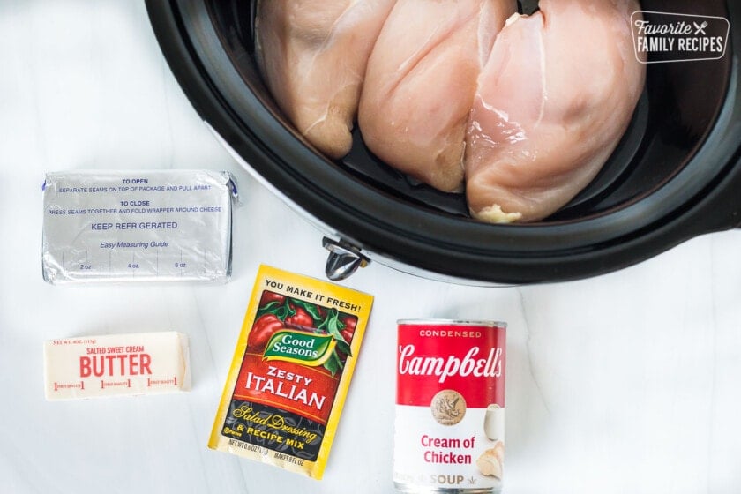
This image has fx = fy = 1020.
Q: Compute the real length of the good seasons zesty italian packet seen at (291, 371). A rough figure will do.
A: 12cm
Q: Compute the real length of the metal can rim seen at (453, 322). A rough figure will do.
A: 6cm
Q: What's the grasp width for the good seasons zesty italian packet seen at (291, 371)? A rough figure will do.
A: 7cm
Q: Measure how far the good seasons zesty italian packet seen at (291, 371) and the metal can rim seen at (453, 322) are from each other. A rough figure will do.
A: 11cm
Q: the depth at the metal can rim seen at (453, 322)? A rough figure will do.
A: 57cm
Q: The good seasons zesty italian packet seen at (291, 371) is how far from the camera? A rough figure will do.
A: 63cm
